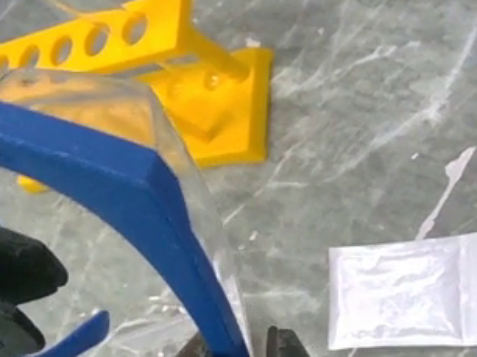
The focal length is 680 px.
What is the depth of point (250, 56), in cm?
44.9
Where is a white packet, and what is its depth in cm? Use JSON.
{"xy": [415, 290], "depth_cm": 36.7}
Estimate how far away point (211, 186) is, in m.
0.463
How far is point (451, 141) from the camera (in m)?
0.377
